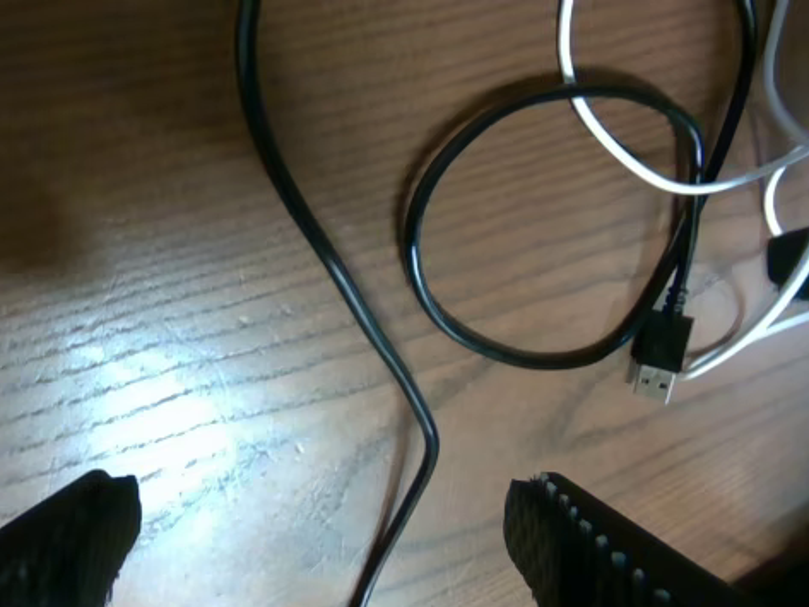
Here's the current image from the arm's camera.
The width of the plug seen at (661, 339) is 2.0 cm.
